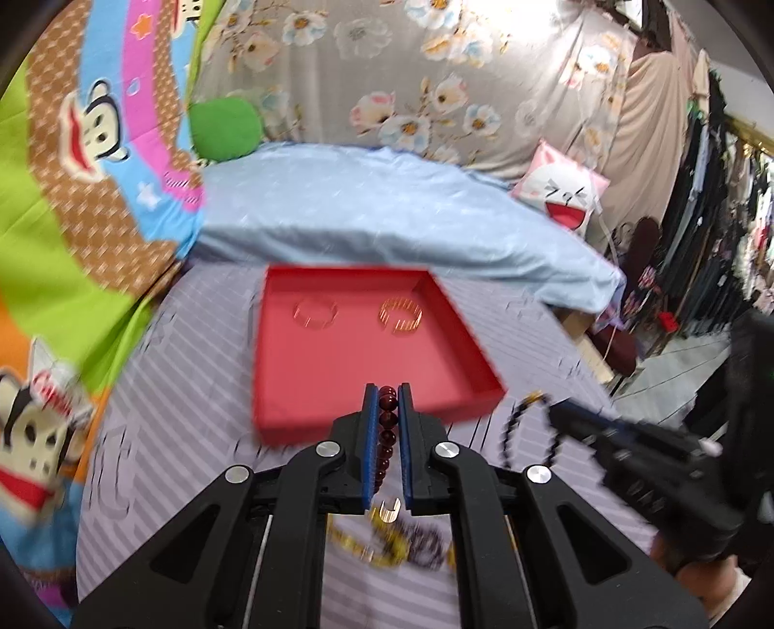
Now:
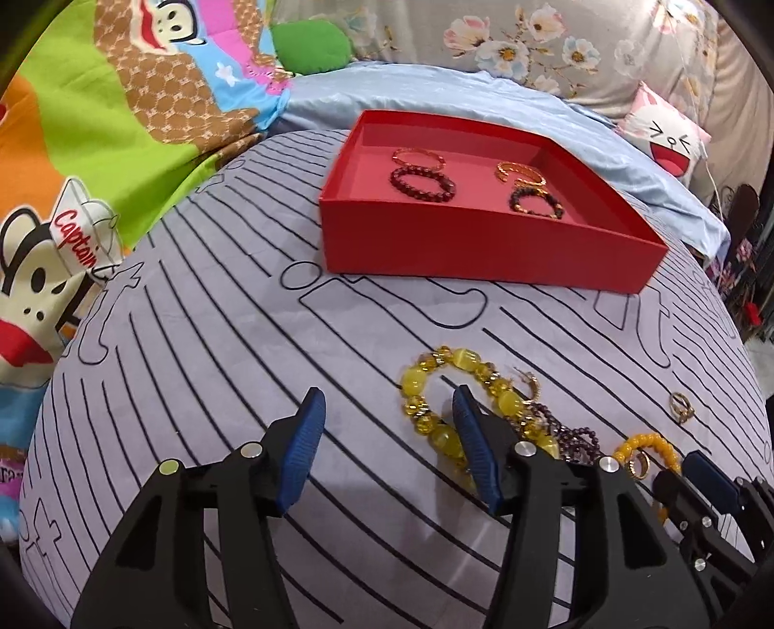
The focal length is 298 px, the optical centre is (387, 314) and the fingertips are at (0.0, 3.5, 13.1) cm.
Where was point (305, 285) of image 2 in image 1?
[251, 461]
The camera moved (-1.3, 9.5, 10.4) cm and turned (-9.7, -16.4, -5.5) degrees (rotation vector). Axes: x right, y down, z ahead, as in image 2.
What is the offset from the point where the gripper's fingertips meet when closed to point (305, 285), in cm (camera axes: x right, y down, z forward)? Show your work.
Same point in image 1: (251, 461)
Lens distortion: too large to triangulate
Estimated depth ≈ 16.7 cm
Right of the camera = (x − centre x) × depth / focal length = (305 − 387) × 16.7 / 298 = -4.6 cm
Down from the camera = (y − centre y) × depth / focal length = (285 − 314) × 16.7 / 298 = -1.6 cm
Offset = (right, down, depth) − fingertips = (-4.6, -1.6, 16.7) − (0.0, 3.5, 13.1) = (-4.6, -5.1, 3.6) cm
Between the fingers? no
